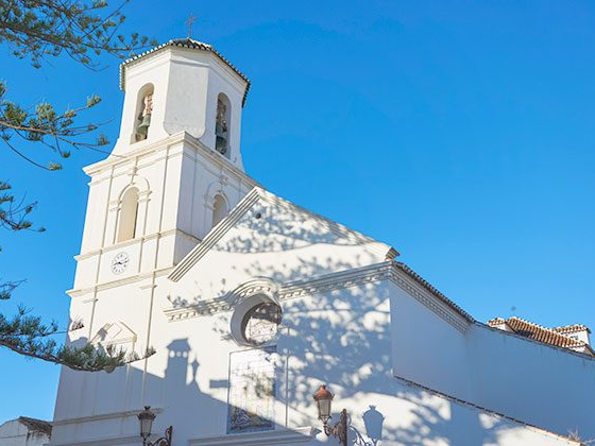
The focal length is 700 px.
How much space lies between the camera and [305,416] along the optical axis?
13360 mm

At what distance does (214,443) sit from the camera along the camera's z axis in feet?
46.1

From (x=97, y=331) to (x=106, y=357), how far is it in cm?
688

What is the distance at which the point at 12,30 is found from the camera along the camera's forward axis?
342 inches

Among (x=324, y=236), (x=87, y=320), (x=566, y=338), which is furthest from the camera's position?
(x=566, y=338)

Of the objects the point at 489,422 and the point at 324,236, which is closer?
the point at 489,422

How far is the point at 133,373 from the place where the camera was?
16160 millimetres

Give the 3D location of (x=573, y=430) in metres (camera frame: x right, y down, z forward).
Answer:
(5.89, 4.44, 14.99)

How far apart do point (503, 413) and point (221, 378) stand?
6.41 meters

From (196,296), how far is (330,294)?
11.5ft

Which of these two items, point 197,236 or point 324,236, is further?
point 197,236

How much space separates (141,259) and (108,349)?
406 centimetres

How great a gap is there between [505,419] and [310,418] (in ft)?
12.0

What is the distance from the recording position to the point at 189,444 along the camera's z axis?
1440 centimetres

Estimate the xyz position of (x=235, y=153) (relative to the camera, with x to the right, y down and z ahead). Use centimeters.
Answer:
(-182, -204, 2053)

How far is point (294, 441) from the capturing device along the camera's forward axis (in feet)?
43.1

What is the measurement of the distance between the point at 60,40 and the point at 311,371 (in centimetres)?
782

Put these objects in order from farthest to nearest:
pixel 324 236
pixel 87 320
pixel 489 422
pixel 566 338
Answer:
pixel 566 338, pixel 87 320, pixel 324 236, pixel 489 422

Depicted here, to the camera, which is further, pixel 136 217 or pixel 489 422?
pixel 136 217

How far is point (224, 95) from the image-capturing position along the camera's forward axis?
2063 cm

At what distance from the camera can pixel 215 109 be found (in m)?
19.9

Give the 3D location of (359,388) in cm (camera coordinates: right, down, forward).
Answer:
(116, 307, 1303)

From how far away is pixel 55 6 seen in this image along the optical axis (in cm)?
890
